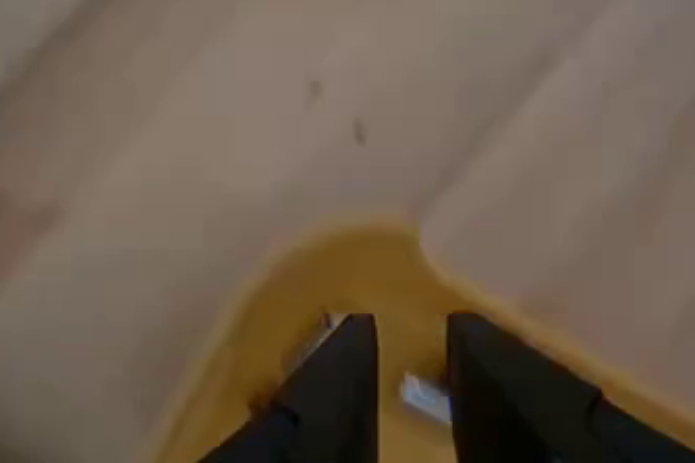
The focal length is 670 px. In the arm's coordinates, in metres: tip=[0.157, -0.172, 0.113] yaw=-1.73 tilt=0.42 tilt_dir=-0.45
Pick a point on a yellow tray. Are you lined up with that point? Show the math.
Yellow tray: pixel (351, 273)
Going straight down, the gripper lands at: (327, 304)
Error right in the image ≈ 0.008 m
Error up in the image ≈ 0.011 m
Image right, in the arm's axes = (cos(yaw), sin(yaw)) = (cos(-1.73), sin(-1.73)) = (-0.159, -0.987)
Image up, in the arm's axes = (-sin(yaw), cos(yaw)) = (0.987, -0.159)
Move = error right * image right + error up * image up = 0.008 * (-0.159, -0.987) + 0.011 * (0.987, -0.159) = (0.010, -0.010) m
Goal = tip + move = (0.157, -0.172) + (0.010, -0.010) = (0.167, -0.182) m
Length of the move = sqrt(0.010^2 + (-0.010)^2) = 0.014 m
Lined up (within 0.02 m)? 0.014 < 0.02, so yes
